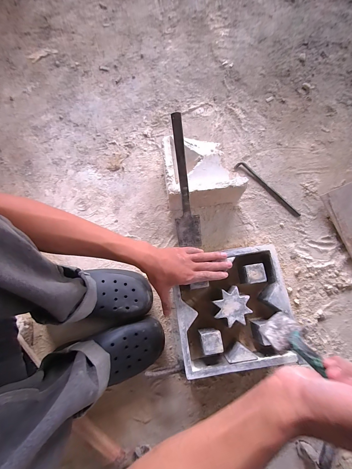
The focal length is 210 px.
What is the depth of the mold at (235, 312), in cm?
45.7
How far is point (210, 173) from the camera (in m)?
0.528
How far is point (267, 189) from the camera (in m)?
0.607
